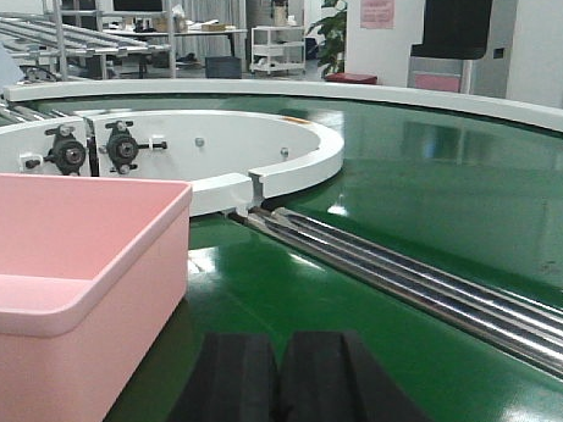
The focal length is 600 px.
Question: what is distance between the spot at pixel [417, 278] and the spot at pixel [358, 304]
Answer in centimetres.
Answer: ~8.0 cm

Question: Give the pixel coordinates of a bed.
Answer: not found

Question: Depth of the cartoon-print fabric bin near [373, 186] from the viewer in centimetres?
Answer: cartoon-print fabric bin not visible

